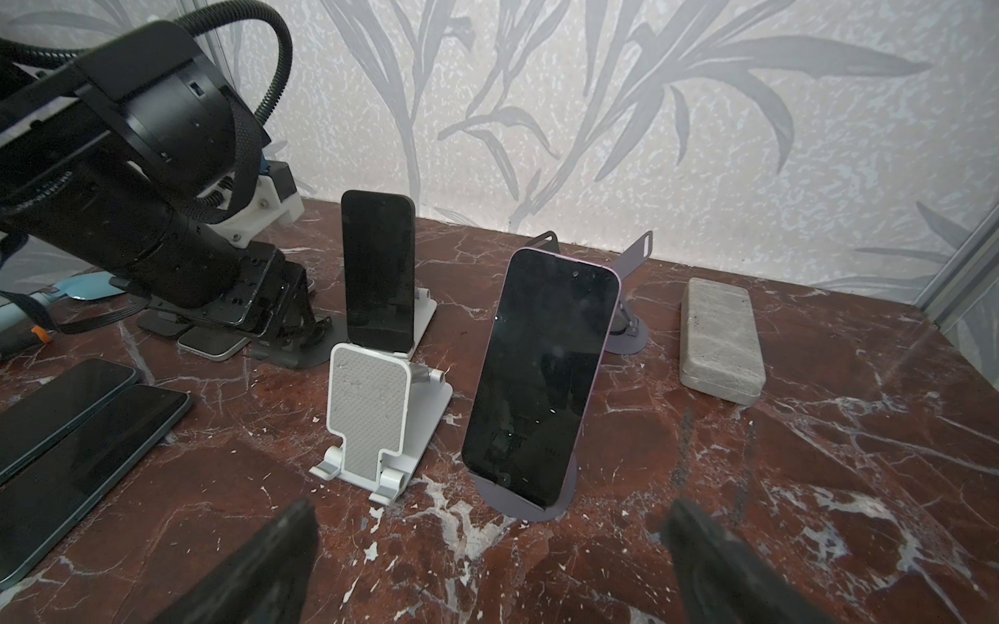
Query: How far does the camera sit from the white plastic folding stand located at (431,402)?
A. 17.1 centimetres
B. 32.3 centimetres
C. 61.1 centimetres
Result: B. 32.3 centimetres
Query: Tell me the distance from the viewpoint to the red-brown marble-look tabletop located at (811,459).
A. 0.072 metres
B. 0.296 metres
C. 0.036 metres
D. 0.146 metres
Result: B. 0.296 metres
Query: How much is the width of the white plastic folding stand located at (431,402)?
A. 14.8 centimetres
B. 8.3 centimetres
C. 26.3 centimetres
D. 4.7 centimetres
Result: B. 8.3 centimetres
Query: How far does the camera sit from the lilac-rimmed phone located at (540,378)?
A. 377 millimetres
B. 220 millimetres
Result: B. 220 millimetres
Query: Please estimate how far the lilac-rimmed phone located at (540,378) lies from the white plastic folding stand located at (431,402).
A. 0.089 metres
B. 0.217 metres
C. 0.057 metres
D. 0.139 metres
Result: D. 0.139 metres
